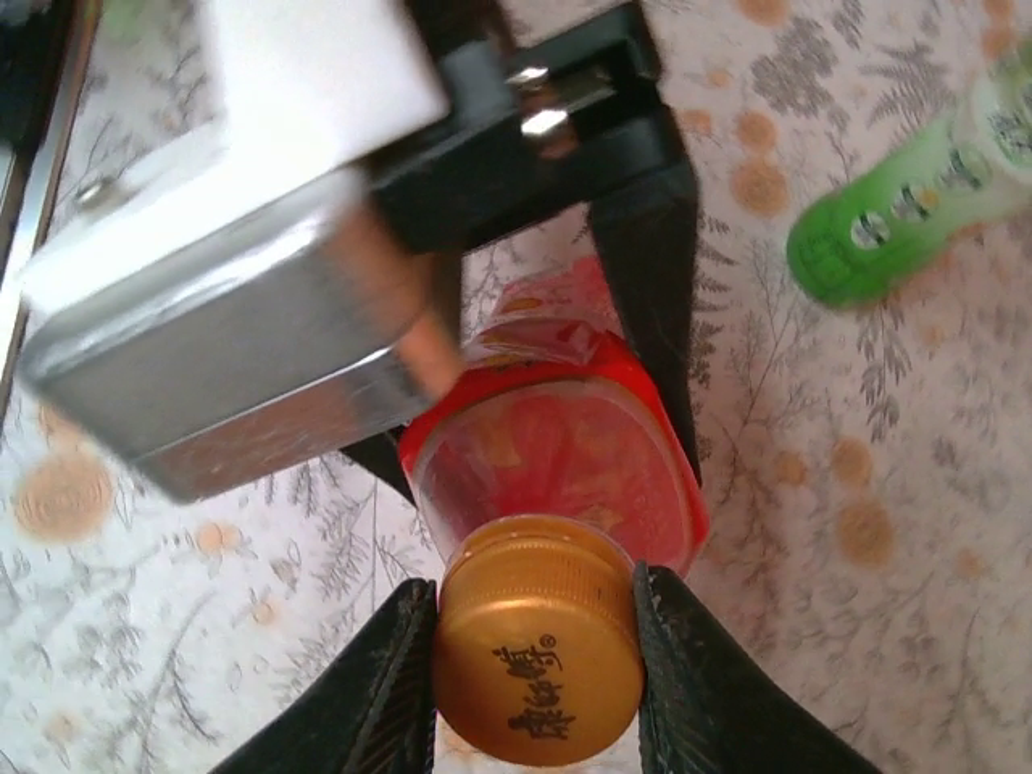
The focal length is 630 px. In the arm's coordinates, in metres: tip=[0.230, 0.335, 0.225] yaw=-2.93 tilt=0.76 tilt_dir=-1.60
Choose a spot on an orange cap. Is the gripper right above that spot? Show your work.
Orange cap: at (540, 650)
Going straight down, the gripper lands at: (531, 603)
Gap right in the image ≈ -0.001 m
Gap up in the image ≈ -0.006 m
Image right, in the arm's axes = (cos(yaw), sin(yaw)) = (cos(-2.93), sin(-2.93)) = (-0.978, -0.210)
Image up, in the arm's axes = (-sin(yaw), cos(yaw)) = (0.210, -0.978)
Move = gap right × image right + gap up × image up = -0.001 × (-0.978, -0.210) + (-0.006) × (0.210, -0.978) = (0.000, 0.006) m
New position = tip + move = (0.230, 0.335) + (0.000, 0.006) = (0.230, 0.341) m
Distance to move = √(0.000² + 0.006²) = 0.006 m
Lined up (within 0.02 m)? 0.006 < 0.02, so yes
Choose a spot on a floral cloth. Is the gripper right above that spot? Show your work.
Floral cloth: at (839, 534)
Going straight down, the gripper lands at: (531, 603)
Gap right in the image ≈ 0.223 m
Gap up in the image ≈ 0.018 m
Image right, in the arm's axes = (cos(yaw), sin(yaw)) = (cos(-2.93), sin(-2.93)) = (-0.978, -0.210)
Image up, in the arm's axes = (-sin(yaw), cos(yaw)) = (0.210, -0.978)
Move = gap right × image right + gap up × image up = 0.223 × (-0.978, -0.210) + 0.018 × (0.210, -0.978) = (-0.214, -0.064) m
New position = tip + move = (0.230, 0.335) + (-0.214, -0.064) = (0.016, 0.271) m
Distance to move = √((-0.214)² + (-0.064)²) = 0.223 m
Lined up (within 0.02 m)? 0.223 ≥ 0.02, so no
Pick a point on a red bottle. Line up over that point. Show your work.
Red bottle: at (557, 453)
Going straight down, the gripper lands at: (531, 603)
Gap right in the image ≈ 0.011 m
Gap up in the image ≈ 0.027 m
Image right, in the arm's axes = (cos(yaw), sin(yaw)) = (cos(-2.93), sin(-2.93)) = (-0.978, -0.210)
Image up, in the arm's axes = (-sin(yaw), cos(yaw)) = (0.210, -0.978)
Move = gap right × image right + gap up × image up = 0.011 × (-0.978, -0.210) + 0.027 × (0.210, -0.978) = (-0.005, -0.029) m
New position = tip + move = (0.230, 0.335) + (-0.005, -0.029) = (0.225, 0.306) m
Distance to move = √((-0.005)² + (-0.029)²) = 0.029 m
Lined up already (within 0.02 m)? 0.029 ≥ 0.02, so no
